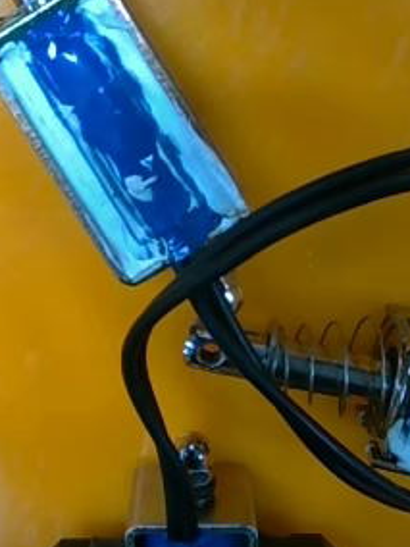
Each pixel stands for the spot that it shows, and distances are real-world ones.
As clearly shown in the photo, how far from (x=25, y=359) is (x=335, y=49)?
0.178ft

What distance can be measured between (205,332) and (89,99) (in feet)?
0.10

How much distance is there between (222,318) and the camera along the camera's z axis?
0.267 feet

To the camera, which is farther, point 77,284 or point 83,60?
point 77,284

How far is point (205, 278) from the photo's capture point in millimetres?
78

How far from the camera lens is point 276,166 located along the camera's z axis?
90 millimetres

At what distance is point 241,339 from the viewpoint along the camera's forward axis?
0.270ft

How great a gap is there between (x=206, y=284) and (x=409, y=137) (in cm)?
3.1

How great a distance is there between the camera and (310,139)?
0.291 feet

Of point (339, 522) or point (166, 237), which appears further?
point (339, 522)

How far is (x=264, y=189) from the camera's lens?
0.09 metres

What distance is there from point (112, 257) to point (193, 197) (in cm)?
1.1

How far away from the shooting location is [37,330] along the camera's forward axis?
0.10 metres

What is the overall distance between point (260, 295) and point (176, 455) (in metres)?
0.02

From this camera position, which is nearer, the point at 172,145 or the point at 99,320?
the point at 172,145

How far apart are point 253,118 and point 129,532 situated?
51 mm

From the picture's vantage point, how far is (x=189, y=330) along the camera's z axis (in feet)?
0.30

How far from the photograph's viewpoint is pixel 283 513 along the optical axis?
4.08 inches

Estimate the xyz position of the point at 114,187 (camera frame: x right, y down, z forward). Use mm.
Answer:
(-9, -9, 76)

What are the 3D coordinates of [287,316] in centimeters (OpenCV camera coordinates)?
(1.0, 0.5, 9.5)

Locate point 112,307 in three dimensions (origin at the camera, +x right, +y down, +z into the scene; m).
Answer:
(-0.012, 0.004, 0.095)
